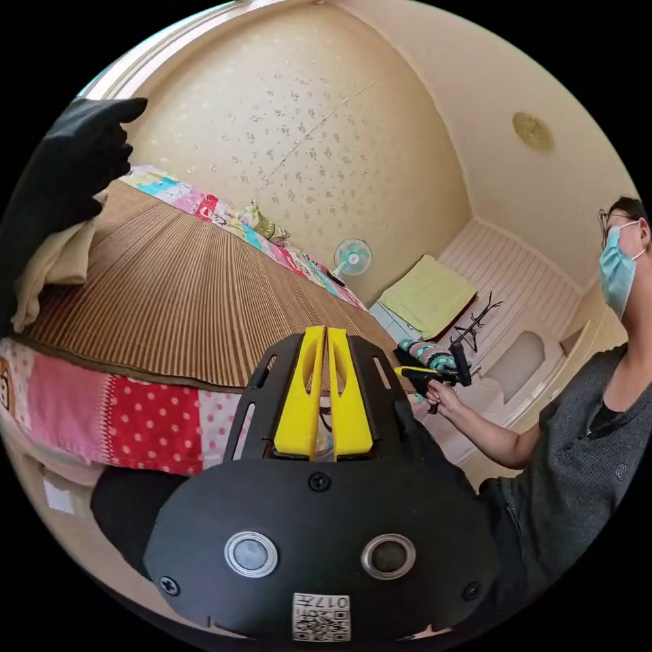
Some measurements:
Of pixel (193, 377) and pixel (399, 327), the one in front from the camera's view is pixel (193, 377).
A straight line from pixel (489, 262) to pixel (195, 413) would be 4.2 m long.
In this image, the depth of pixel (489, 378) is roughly 2.2 m.
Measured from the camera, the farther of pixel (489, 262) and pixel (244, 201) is pixel (489, 262).
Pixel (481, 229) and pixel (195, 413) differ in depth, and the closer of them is pixel (195, 413).
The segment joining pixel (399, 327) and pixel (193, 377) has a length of 2.9 m.
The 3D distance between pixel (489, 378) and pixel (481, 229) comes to 2.8 m.
